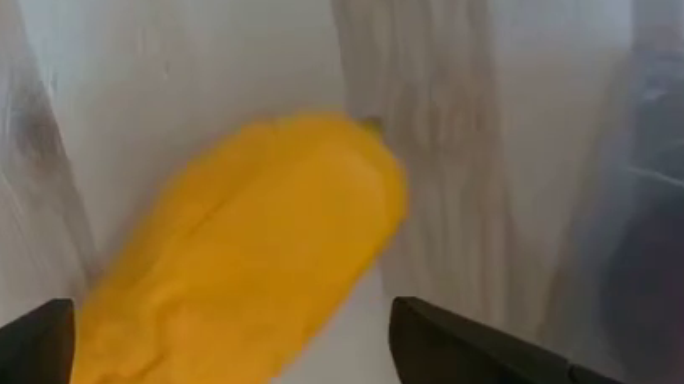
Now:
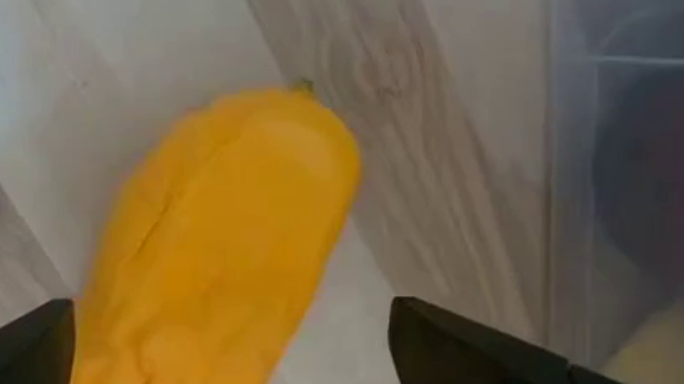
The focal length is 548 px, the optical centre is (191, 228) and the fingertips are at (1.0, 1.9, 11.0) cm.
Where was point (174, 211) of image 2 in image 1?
[229, 205]
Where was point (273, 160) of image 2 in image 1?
[331, 183]
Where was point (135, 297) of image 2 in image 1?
[172, 273]
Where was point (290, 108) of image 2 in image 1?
[356, 141]
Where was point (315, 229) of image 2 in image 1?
[353, 254]
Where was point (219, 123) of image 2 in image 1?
[286, 138]
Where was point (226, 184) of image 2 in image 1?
[283, 193]
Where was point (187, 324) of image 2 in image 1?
[212, 310]
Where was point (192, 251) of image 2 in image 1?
[236, 245]
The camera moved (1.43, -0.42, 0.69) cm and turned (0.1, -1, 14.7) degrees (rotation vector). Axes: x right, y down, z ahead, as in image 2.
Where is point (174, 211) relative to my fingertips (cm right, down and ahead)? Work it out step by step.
In image 1: (229, 205)
Lens distortion: small
Corrected for the turn = (229, 205) rotated by (-0.1, 1, -14.7) degrees = (232, 196)
Parallax in x = 232 - 174 = 58 px
Pixels from centre = 232 - 191 = 41 px
Depth = (focal length * move right - pixels from centre * move ahead) / parallax = (548 * 1.43 - 41 * 0.69) / 58 = (783.64 - 28.29) / 58 = 755.35 / 58 = 13.0 cm
Right of the camera = (x - centre x) * depth / focal length = (174 - 191) * 13.0 / 548 = -0.4 cm
Down from the camera = (y - centre y) * depth / focal length = (211 - 228) * 13.0 / 548 = -0.4 cm
From the fingertips = (right, down, depth) - fingertips = (-0.4, -0.4, 13.0) - (1.0, 1.9, 11.0) = (-1.4, -2.3, 2.0) cm
If I closed now, would that point be between the fingertips? no
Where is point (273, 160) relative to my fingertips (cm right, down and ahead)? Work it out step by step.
In image 1: (331, 183)
Lens distortion: small
Corrected for the turn = (331, 183) rotated by (-0.1, 1, -14.7) degrees = (325, 148)
Parallax in x = 325 - 273 = 52 px
Pixels from centre = 325 - 191 = 134 px
Depth = (focal length * move right - pixels from centre * move ahead) / parallax = (548 * 1.43 - 134 * 0.69) / 52 = (783.64 - 92.46) / 52 = 691.18 / 52 = 13.3 cm
Right of the camera = (x - centre x) * depth / focal length = (273 - 191) * 13.3 / 548 = 2.0 cm
Down from the camera = (y - centre y) * depth / focal length = (160 - 228) * 13.3 / 548 = -1.7 cm
From the fingertips = (right, down, depth) - fingertips = (2.0, -1.7, 13.3) - (1.0, 1.9, 11.0) = (1.0, -3.6, 2.3) cm
If I closed now, would that point be between the fingertips? no
